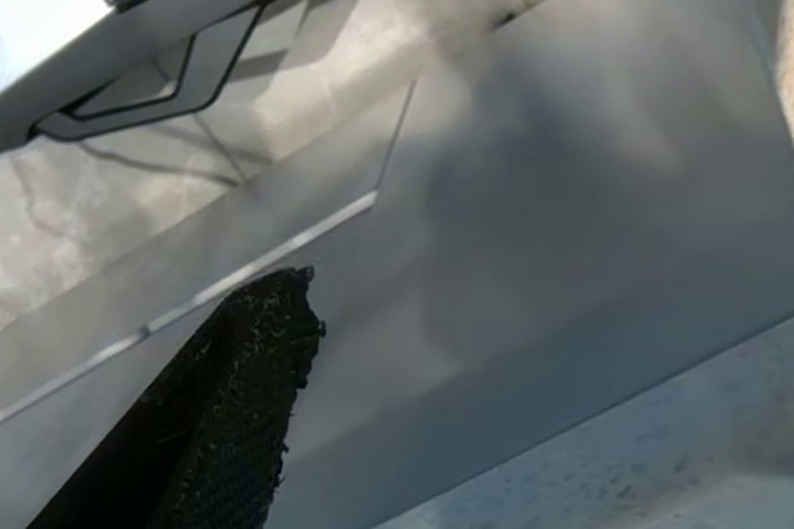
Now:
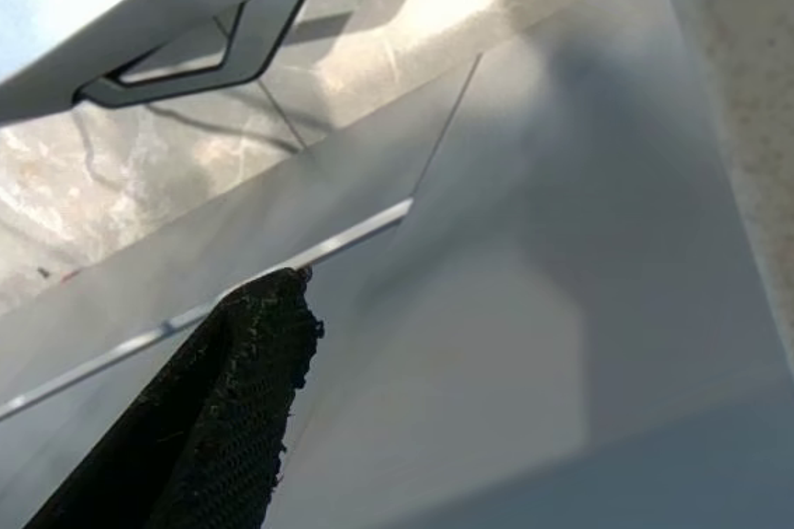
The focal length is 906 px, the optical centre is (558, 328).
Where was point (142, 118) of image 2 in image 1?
[83, 162]
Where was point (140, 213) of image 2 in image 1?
[83, 256]
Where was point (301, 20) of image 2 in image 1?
[245, 54]
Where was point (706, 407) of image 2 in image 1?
[678, 261]
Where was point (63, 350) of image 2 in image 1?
[31, 374]
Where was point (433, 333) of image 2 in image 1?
[423, 274]
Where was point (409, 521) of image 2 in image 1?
[437, 388]
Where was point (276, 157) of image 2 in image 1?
[217, 192]
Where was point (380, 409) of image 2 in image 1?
[387, 331]
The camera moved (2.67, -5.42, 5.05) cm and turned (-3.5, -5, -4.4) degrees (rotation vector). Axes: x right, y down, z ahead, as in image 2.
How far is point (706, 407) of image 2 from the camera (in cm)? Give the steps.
In image 1: (678, 261)
Lens distortion: small
With the camera's turn undone = (678, 261) rotated by (3.5, 5, 4.4) degrees = (768, 216)
Shift in y = 216 − 407 = -191 px
Pixels from centre = 216 − 328 = -112 px
Depth = (focal length × move down − pixels from centre × move ahead) ÷ shift = (906 × (-5.42) − (-112) × 5.05) ÷ (-191) = (-4910.52 − (-565.6)) ÷ (-191) = -4344.92 ÷ (-191) = 22.7 cm
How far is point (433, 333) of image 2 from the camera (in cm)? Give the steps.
In image 1: (423, 274)
Lens distortion: small
With the camera's turn undone = (423, 274) rotated by (3.5, 5, 4.4) degrees = (509, 212)
Shift in y = 212 − 333 = -121 px
Pixels from centre = 212 − 328 = -116 px
Depth = (focal length × move down − pixels from centre × move ahead) ÷ shift = (906 × (-5.42) − (-116) × 5.05) ÷ (-121) = (-4910.52 − (-585.8)) ÷ (-121) = -4324.72 ÷ (-121) = 35.7 cm
